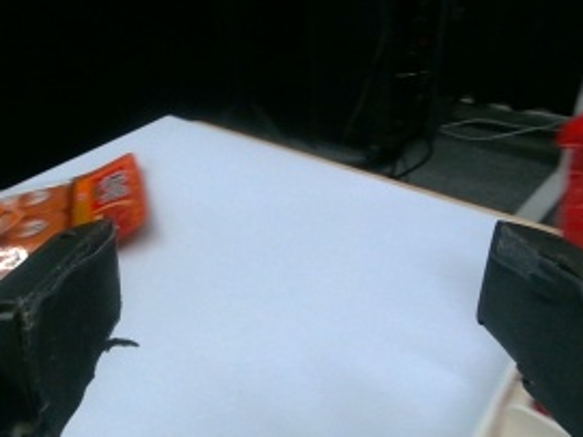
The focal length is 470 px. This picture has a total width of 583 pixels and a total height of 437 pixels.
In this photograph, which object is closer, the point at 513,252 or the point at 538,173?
the point at 513,252

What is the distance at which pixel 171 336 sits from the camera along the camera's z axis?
36.7 cm

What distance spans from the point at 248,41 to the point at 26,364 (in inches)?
66.08

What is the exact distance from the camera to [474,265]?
41.9 cm

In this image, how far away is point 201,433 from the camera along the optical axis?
299 millimetres

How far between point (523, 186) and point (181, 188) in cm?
146.2

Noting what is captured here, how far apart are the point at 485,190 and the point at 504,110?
69.1 cm

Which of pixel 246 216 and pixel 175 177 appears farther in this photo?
pixel 175 177

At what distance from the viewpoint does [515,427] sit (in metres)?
0.244

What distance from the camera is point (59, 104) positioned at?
1.232 meters

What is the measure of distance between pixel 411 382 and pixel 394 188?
0.832 ft

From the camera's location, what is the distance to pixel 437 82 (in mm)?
1649

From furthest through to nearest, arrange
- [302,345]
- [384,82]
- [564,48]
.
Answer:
[564,48] → [384,82] → [302,345]

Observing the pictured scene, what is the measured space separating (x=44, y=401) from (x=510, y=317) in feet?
0.265

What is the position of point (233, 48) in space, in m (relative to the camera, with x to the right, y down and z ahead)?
(-0.201, -0.581, 1.594)

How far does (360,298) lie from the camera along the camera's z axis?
393mm

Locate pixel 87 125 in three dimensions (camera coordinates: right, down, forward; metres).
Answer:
(-0.598, -0.271, 1.324)

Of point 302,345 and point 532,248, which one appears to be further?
point 302,345

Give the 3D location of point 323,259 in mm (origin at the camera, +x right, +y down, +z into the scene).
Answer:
(29, 38, 438)

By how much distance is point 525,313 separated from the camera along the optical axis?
0.086 metres

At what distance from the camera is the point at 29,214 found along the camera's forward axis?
1.623 ft

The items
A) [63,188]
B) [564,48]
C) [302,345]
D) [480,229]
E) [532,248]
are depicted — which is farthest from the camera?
[564,48]

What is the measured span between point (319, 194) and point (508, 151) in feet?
5.264
